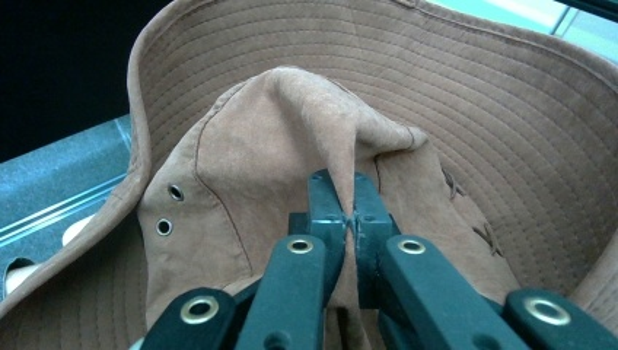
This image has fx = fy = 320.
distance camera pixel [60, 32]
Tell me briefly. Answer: Looks like 1.025 meters.
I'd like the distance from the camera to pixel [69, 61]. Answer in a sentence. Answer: It's roughly 1.102 meters from the lens.
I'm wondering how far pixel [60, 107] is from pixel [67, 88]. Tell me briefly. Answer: Roughly 0.092 meters.
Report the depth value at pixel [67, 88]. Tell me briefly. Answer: About 1.168 meters from the camera.
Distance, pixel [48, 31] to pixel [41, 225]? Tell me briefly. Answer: Around 0.695 meters.
